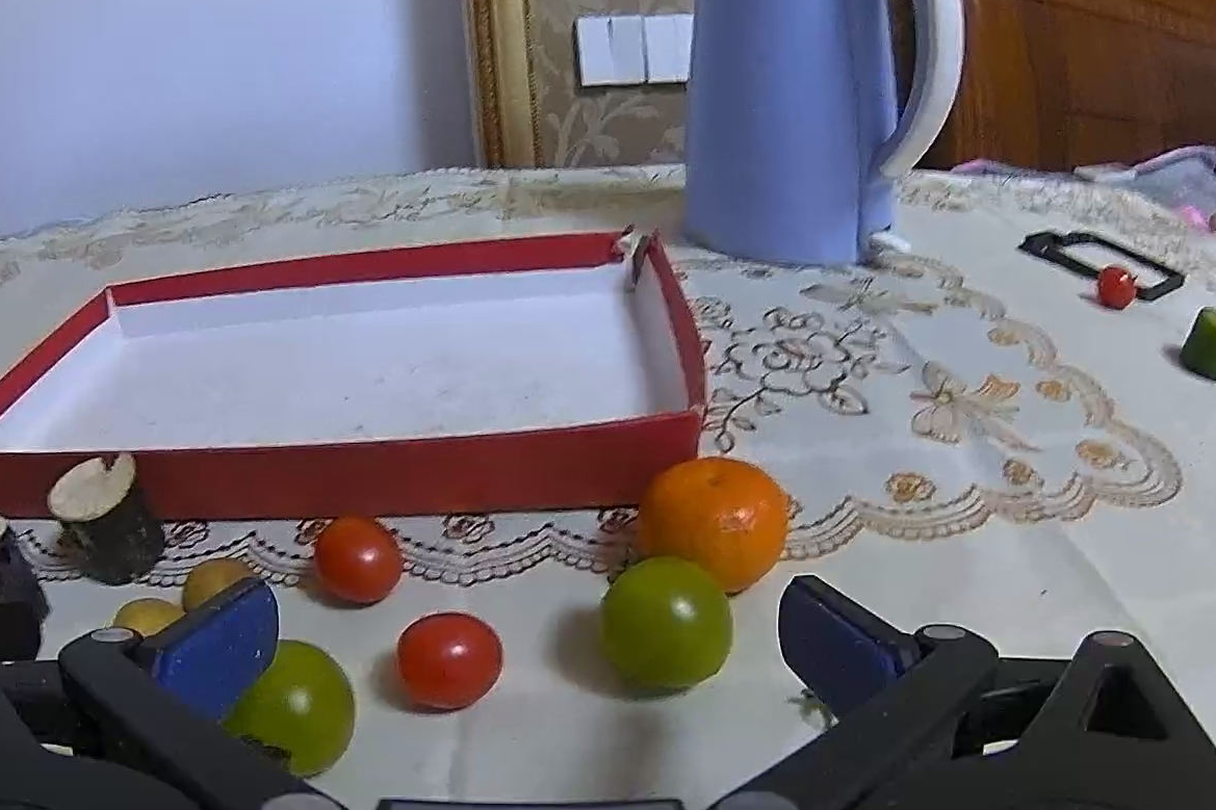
If told to leave out the narrower object, which of the blue kettle at pixel (801, 145) or the green tomato at pixel (669, 627) would you keep?
the blue kettle
Moving leftward in the image from the stray red tomato at pixel (448, 656), is the gripper heading toward or away from the blue kettle at pixel (801, 145)?
away from
To make the stray red tomato at pixel (448, 656)'s bounding box enclose the blue kettle at pixel (801, 145) as well, do you extend it on the left or right side?
right
Held up at the same distance, which would hide a larger area of the wall behind it, the green tomato at pixel (669, 627) or the blue kettle at pixel (801, 145)?
the blue kettle
